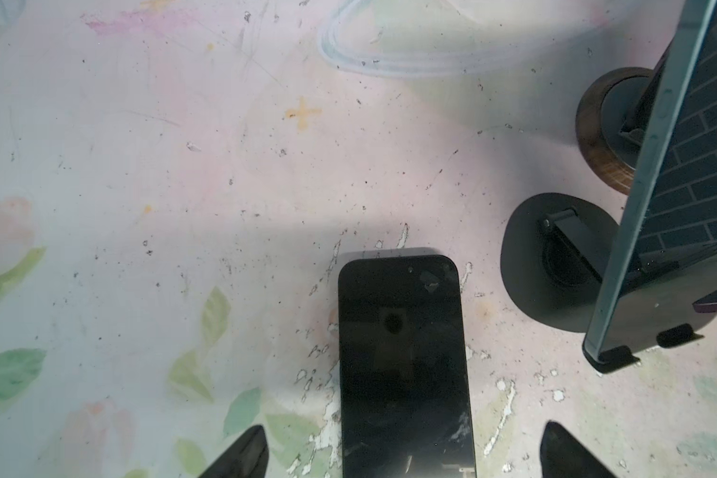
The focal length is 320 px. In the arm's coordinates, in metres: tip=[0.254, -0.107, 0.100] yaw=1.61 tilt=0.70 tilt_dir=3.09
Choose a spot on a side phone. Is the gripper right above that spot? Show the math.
Side phone: pixel (403, 375)
Going straight down, the gripper lands at: (387, 390)
Gap right in the picture ≈ 0.009 m
Gap up in the picture ≈ 0.008 m
Picture right, in the arm's axes = (cos(yaw), sin(yaw)) = (cos(1.61), sin(1.61)) = (-0.039, 0.999)
Picture up, in the arm's axes = (-sin(yaw), cos(yaw)) = (-0.999, -0.039)
Move = gap right × picture right + gap up × picture up = 0.009 × (-0.039, 0.999) + 0.008 × (-0.999, -0.039) = (-0.008, 0.009) m
Target = tip + move = (0.254, -0.107) + (-0.008, 0.009) = (0.246, -0.098) m
Distance to move = √((-0.008)² + 0.009²) = 0.012 m
Lined up (within 0.02 m)? 0.012 < 0.02, so yes
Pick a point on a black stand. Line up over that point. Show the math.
Black stand: pixel (526, 257)
Going straight down, the gripper lands at: (387, 390)
Gap right in the picture ≈ 0.090 m
Gap up in the picture ≈ 0.072 m
Picture right, in the arm's axes = (cos(yaw), sin(yaw)) = (cos(1.61), sin(1.61)) = (-0.039, 0.999)
Picture up, in the arm's axes = (-sin(yaw), cos(yaw)) = (-0.999, -0.039)
Move = gap right × picture right + gap up × picture up = 0.090 × (-0.039, 0.999) + 0.072 × (-0.999, -0.039) = (-0.075, 0.087) m
Target = tip + move = (0.254, -0.107) + (-0.075, 0.087) = (0.179, -0.020) m
Distance to move = √((-0.075)² + 0.087²) = 0.115 m
Already lined up (within 0.02 m)? 0.115 ≥ 0.02, so no
